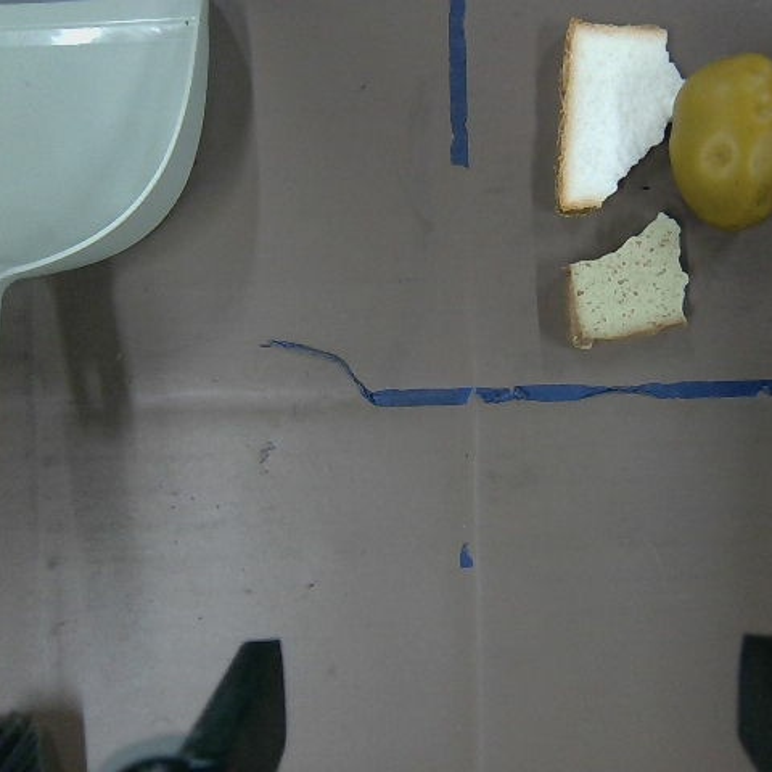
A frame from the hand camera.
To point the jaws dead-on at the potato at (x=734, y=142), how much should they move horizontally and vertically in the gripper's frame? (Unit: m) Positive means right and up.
(0.133, 0.158)
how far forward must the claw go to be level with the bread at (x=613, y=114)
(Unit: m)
0.284
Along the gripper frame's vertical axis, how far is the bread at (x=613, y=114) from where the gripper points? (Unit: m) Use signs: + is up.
0.181
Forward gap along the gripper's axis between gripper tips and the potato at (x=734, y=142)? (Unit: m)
0.248
